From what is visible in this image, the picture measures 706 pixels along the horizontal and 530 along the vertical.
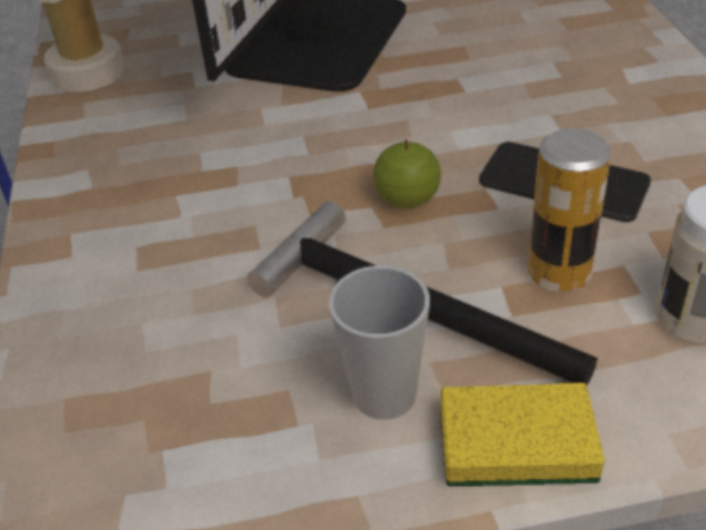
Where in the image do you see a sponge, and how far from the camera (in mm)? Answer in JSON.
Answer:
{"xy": [519, 434], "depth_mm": 612}

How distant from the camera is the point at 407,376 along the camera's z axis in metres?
0.627

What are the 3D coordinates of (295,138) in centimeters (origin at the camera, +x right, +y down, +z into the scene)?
(-6.0, -13.3, 93.3)

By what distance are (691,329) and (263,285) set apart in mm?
342

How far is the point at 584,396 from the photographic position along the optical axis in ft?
2.074

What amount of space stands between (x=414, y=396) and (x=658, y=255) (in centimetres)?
26.5

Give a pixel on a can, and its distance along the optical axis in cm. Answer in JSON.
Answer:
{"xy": [567, 209], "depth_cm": 67.9}

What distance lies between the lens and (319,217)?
0.794 metres

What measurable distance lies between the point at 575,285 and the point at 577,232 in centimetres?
5.9

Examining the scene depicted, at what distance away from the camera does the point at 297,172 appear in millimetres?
889

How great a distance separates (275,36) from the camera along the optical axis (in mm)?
1077

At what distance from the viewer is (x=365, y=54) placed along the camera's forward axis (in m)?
1.031

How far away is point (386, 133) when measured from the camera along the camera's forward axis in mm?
929

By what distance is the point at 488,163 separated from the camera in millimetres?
868

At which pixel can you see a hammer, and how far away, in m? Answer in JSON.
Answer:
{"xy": [442, 306], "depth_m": 0.708}

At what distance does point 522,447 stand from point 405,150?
0.310 meters

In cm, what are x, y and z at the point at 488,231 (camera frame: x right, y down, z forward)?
(12.3, -3.1, 80.7)
